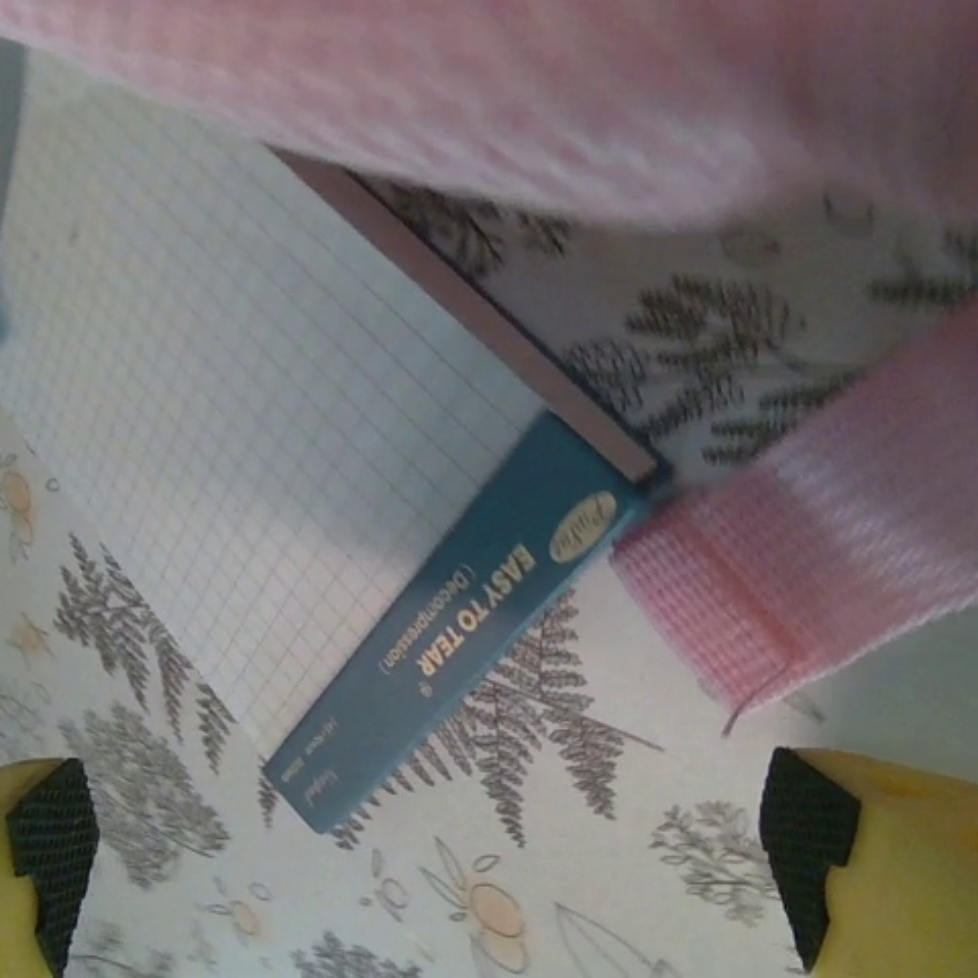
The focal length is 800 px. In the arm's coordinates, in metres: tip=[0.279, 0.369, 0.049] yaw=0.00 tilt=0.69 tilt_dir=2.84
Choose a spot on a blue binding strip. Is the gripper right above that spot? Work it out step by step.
Blue binding strip: at (463, 642)
Spot straight below the gripper: (565, 679)
Error right in the image ≈ -0.009 m
Error up in the image ≈ 0.009 m
Image right, in the arm's axes = (cos(yaw), sin(yaw)) = (cos(0.00), sin(0.00)) = (1.000, 0.000)
Image up, in the arm's axes = (-sin(yaw), cos(yaw)) = (0.000, 1.000)
Move = error right · image right + error up · image up = -0.009 · (1.000, 0.000) + 0.009 · (0.000, 1.000) = (-0.009, 0.009) m
Goal = tip + move = (0.279, 0.369) + (-0.009, 0.009) = (0.270, 0.378) m
Distance to move = √((-0.009)² + 0.009²) = 0.013 m
Lined up (within 0.02 m)? 0.013 < 0.02, so yes
